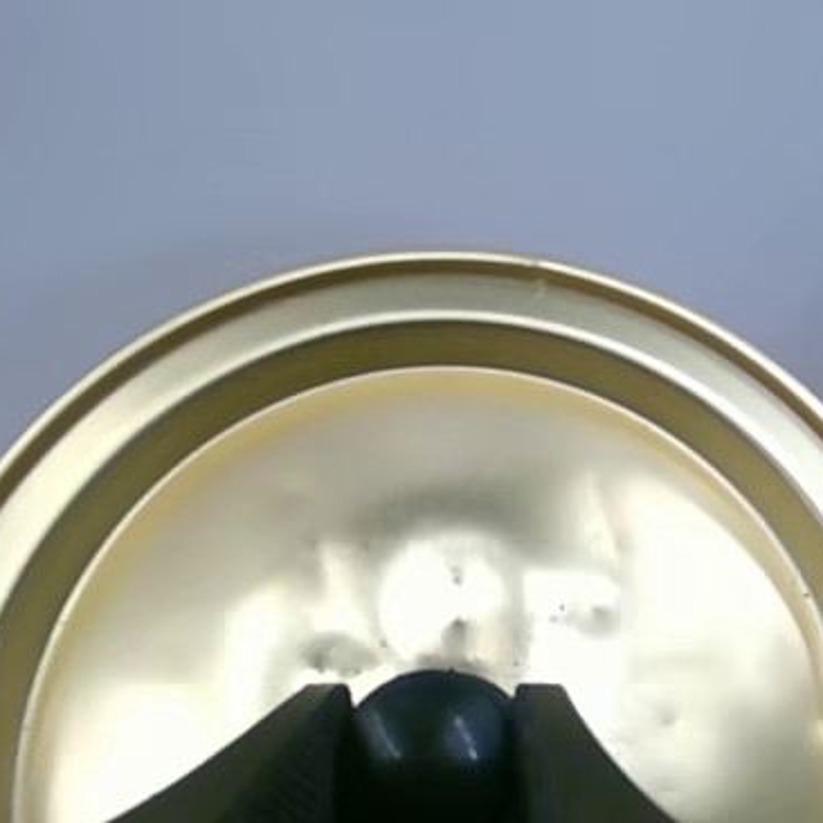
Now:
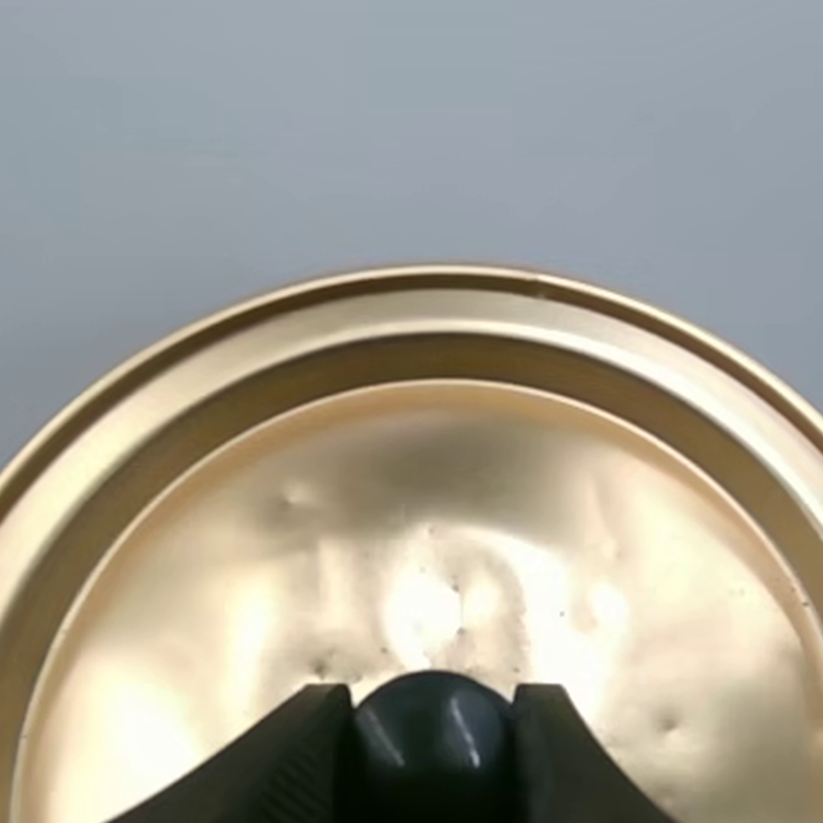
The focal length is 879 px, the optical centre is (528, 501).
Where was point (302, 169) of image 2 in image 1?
out of view
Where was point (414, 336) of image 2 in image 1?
moved
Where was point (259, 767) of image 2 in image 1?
on the gripper
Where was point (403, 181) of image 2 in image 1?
out of view
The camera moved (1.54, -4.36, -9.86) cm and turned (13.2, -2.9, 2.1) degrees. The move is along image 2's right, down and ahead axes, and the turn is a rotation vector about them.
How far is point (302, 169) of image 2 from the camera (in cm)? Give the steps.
Match in image 1: out of view, so can't triangulate
Estimated depth ≈ 24.0 cm
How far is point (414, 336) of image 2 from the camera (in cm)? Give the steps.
Match in image 1: it moved, so can't triangulate
Estimated depth ≈ 15.3 cm
